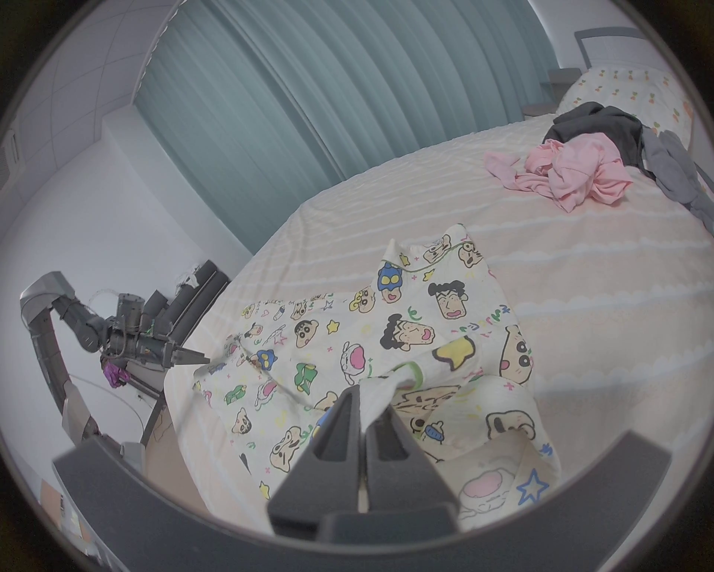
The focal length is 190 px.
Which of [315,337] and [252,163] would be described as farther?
[252,163]

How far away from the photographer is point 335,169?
1.294m

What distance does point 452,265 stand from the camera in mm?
233

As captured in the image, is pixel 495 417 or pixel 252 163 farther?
pixel 252 163

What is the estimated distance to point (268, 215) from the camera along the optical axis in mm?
1771

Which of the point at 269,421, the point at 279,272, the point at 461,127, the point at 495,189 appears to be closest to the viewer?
the point at 269,421

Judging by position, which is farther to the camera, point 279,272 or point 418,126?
point 418,126

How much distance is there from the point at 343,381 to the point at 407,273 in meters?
0.167

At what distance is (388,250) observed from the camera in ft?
0.909

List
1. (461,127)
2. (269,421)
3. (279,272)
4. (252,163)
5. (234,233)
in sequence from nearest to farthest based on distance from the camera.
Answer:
1. (269,421)
2. (279,272)
3. (461,127)
4. (252,163)
5. (234,233)

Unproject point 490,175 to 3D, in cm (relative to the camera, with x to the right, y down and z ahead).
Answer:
(31.7, -26.3, 36.1)

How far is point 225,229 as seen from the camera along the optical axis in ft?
6.574

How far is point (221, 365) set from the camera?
0.347m

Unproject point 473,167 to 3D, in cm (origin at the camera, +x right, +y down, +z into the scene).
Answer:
(32.3, -32.6, 42.7)

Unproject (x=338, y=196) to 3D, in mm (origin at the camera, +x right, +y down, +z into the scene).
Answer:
(-88, -455, 917)

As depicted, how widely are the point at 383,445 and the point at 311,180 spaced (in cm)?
165.5

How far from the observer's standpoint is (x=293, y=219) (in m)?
1.087

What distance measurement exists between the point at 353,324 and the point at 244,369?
218 millimetres

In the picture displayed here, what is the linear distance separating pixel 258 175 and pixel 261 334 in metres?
1.654

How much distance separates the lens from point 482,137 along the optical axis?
58.5cm

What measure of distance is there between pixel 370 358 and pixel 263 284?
0.489m

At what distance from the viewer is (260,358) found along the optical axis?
0.309 m

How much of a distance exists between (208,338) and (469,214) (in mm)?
805
